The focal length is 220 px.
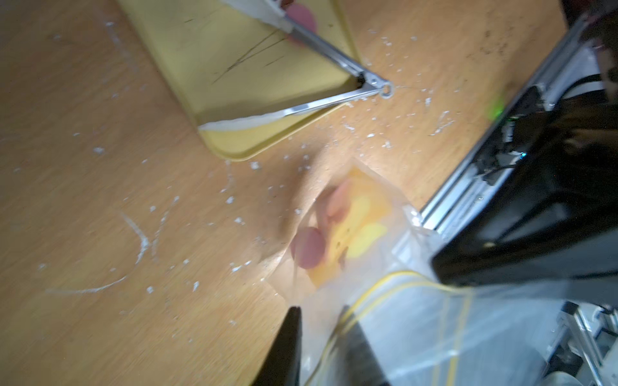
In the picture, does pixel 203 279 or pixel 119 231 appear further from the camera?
pixel 203 279

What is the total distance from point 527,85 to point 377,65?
1.171 ft

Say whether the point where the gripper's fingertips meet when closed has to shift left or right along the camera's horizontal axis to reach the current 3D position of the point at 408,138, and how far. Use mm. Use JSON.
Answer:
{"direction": "right", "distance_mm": 151}

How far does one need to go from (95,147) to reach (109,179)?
32 mm

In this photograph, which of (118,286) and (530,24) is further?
(530,24)

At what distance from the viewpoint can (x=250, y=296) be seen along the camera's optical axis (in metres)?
0.29

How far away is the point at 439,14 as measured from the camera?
1.128 ft

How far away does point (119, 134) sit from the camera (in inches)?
8.69

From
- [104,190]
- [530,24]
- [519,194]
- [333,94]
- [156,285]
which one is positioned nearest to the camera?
[519,194]

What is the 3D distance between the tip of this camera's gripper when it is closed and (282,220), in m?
0.20

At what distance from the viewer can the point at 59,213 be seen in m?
0.21

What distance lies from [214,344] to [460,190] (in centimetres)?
45.4

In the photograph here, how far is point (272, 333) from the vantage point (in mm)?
302

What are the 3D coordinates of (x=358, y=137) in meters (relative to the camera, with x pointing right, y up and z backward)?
(0.064, 0.079, -0.318)

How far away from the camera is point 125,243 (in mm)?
232

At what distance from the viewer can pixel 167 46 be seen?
0.737 feet

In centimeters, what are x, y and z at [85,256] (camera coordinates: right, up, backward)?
(-23.6, -5.9, -22.1)

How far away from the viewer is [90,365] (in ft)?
0.76

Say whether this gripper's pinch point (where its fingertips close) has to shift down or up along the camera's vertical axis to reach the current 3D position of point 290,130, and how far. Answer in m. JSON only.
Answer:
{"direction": "up", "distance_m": 0.127}

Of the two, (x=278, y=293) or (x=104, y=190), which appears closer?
(x=104, y=190)

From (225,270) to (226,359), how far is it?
0.371ft

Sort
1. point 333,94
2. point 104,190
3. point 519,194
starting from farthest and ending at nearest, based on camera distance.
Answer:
point 333,94 → point 104,190 → point 519,194

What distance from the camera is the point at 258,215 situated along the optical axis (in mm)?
279

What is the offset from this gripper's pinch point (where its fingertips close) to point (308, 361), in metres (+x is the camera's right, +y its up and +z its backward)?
(-0.004, -0.029, -0.015)

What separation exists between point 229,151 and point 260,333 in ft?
0.76

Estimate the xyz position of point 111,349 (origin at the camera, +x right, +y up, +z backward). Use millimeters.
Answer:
(-225, -160, -238)

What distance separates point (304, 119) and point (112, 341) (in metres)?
0.33
